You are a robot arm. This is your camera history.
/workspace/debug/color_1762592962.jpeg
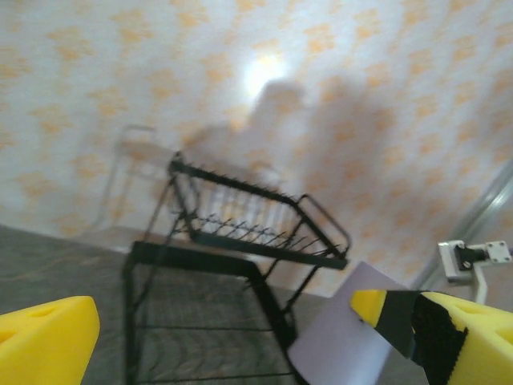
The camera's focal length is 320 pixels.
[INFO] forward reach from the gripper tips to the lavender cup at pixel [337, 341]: 14.5 centimetres.
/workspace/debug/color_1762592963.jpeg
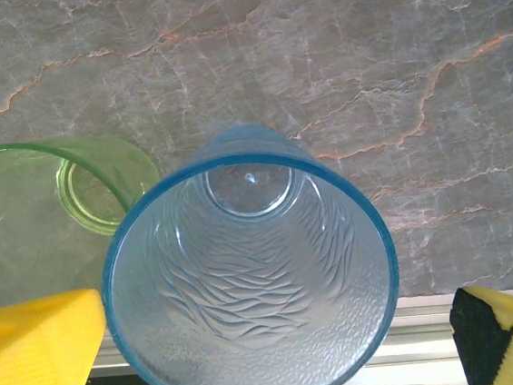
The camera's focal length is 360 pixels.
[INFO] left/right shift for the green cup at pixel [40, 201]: Left by 15.2 centimetres.
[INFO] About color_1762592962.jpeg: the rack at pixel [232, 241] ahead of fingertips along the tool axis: 25.4 centimetres.
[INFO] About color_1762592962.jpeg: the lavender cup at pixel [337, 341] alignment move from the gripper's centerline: Right by 7.9 centimetres, then down by 19.2 centimetres.
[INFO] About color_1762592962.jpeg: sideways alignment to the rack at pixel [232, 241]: Left by 2.9 centimetres.
